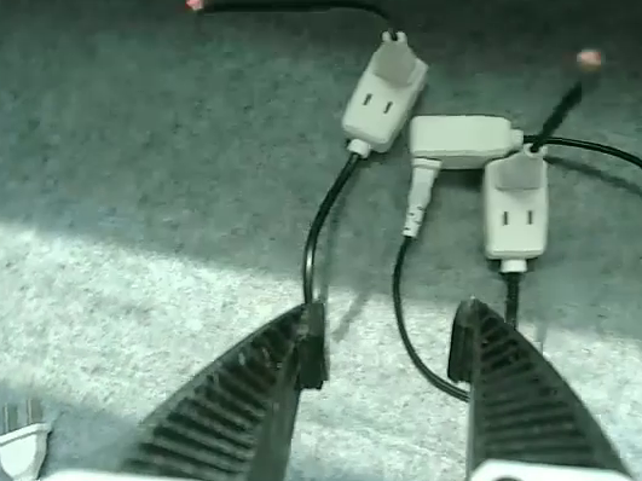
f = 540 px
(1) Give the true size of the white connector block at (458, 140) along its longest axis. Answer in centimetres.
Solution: Approx. 5.7 cm
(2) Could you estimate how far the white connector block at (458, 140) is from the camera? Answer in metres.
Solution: Approx. 0.264 m
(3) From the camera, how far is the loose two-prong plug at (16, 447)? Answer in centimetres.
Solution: Approx. 27.3 cm
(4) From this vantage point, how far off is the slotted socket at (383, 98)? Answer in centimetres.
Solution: Approx. 28.2 cm
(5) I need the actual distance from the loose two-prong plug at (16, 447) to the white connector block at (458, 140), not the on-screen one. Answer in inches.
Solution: Approx. 10.6 in
